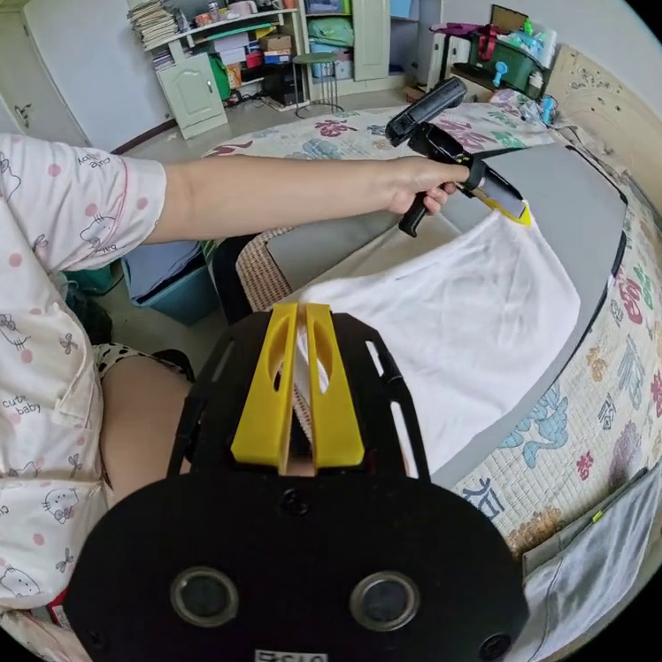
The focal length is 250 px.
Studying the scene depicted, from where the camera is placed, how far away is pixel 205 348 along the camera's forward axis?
113.0cm

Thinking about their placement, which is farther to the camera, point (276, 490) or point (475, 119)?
point (475, 119)

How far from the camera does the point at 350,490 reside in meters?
0.050

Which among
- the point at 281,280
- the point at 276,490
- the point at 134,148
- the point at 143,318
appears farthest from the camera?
the point at 134,148

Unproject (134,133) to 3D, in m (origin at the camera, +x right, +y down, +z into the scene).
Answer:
(-2.411, -2.475, 1.866)

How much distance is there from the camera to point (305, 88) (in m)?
1.988

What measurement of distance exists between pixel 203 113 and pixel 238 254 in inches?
104.47

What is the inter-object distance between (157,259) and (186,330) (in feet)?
1.508

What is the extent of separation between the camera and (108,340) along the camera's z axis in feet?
3.578

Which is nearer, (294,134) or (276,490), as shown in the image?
(276,490)

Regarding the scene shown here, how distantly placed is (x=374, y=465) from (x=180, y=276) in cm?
100.2

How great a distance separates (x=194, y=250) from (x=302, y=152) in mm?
527

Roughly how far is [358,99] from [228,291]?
10.435ft

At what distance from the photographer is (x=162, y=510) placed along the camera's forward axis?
3.9cm

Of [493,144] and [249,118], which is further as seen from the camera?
[249,118]

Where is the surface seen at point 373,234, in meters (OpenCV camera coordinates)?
(0.098, -0.210, 0.524)

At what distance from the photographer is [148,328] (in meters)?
1.161

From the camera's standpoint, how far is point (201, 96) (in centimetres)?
159.1

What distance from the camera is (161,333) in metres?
1.154

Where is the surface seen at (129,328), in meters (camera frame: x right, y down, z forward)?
(-1.170, 0.006, 1.160)

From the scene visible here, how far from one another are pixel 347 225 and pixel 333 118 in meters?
0.691

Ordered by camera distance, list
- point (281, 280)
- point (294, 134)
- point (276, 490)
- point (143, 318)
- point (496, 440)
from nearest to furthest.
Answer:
point (276, 490) < point (496, 440) < point (281, 280) < point (294, 134) < point (143, 318)

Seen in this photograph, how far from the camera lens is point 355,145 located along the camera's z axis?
0.716 meters
